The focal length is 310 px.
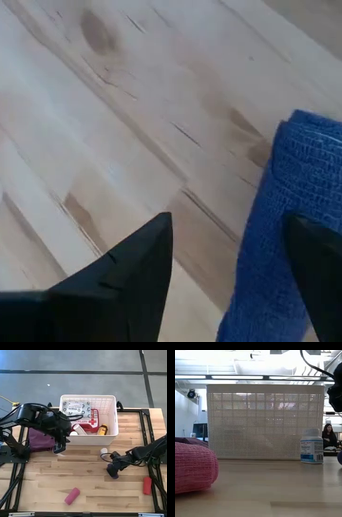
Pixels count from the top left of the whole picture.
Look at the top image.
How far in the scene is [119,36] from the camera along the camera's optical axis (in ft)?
0.546

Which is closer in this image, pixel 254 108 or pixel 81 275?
pixel 81 275

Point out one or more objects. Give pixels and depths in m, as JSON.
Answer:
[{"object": "purple roll", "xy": [303, 205], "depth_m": 0.102}]

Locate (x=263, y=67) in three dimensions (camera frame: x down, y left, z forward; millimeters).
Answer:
(-44, -40, 129)

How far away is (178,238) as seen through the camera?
0.167m

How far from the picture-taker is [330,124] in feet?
0.330

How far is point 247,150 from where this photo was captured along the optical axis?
0.138m

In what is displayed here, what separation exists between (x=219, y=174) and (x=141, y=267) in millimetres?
87

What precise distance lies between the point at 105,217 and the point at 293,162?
124 millimetres

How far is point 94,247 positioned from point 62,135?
0.073 metres

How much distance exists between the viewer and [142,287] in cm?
6.9

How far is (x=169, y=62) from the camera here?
0.153m

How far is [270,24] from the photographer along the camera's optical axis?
0.409 feet

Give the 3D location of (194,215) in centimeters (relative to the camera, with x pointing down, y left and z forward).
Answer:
(2.3, -1.2, 15.9)

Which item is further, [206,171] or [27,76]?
[27,76]

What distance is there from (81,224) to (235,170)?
113mm

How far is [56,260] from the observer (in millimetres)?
215

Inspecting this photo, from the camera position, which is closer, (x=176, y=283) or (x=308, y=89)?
(x=308, y=89)
